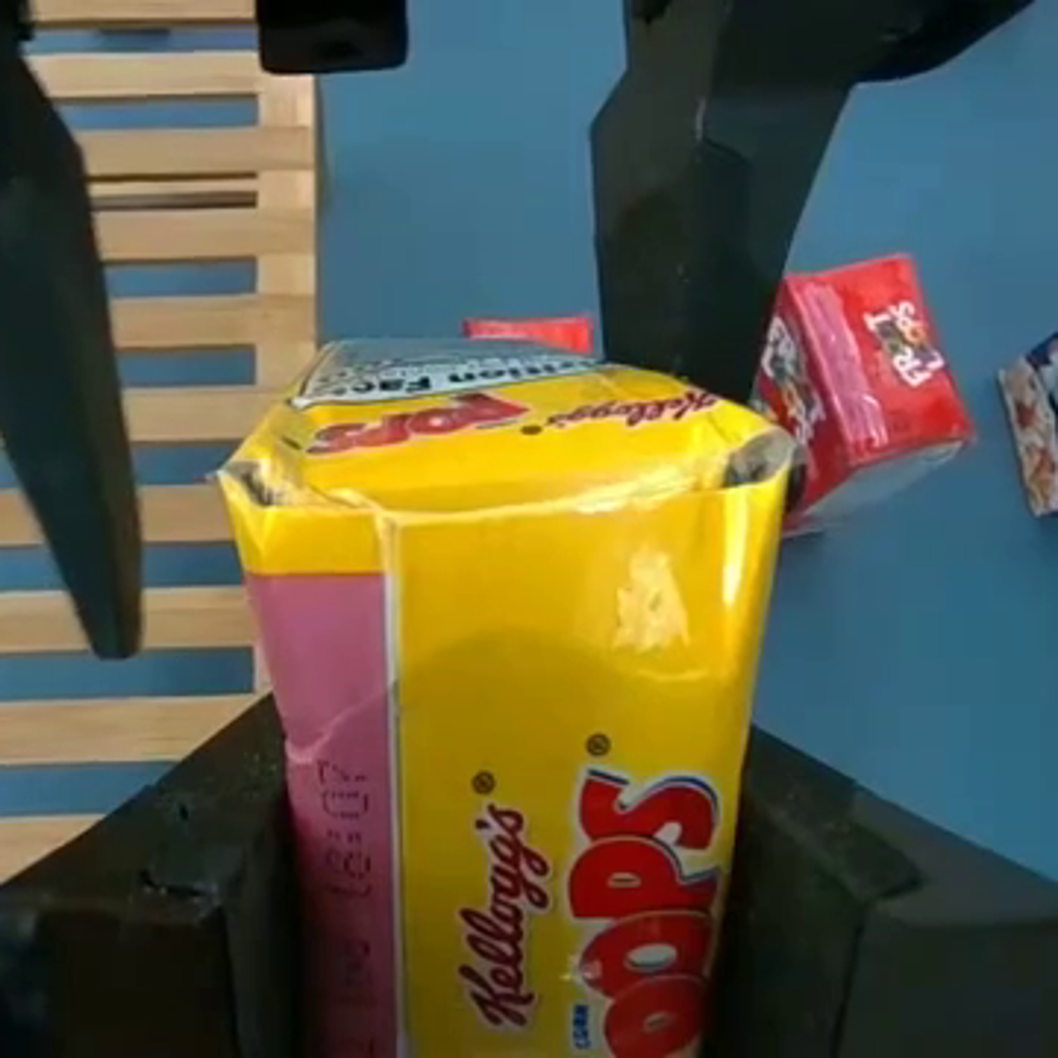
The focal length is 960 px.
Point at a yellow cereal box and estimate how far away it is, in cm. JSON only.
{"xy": [501, 677], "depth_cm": 6.7}
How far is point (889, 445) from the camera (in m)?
0.301
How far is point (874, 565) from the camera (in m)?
0.418
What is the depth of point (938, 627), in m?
0.411
